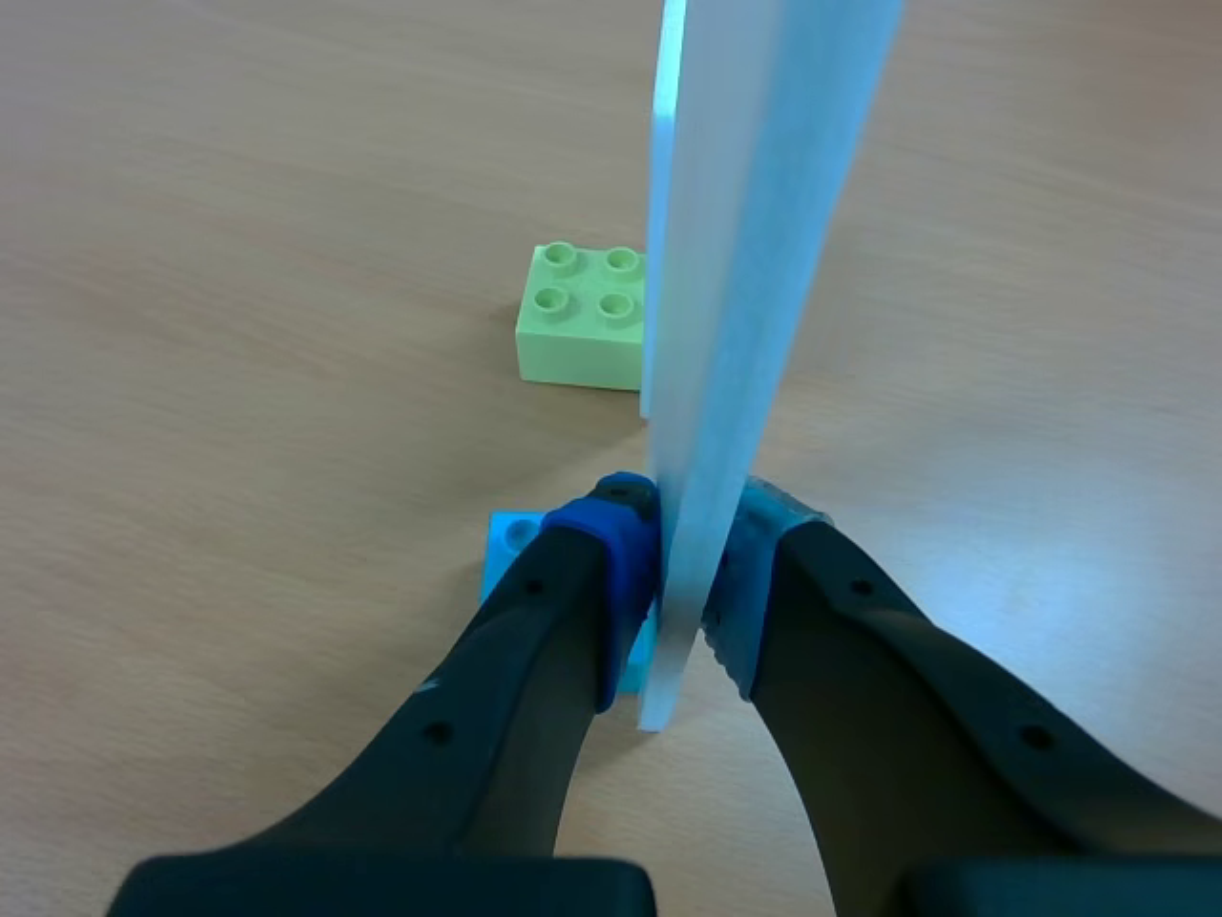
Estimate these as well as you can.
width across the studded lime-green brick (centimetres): 3
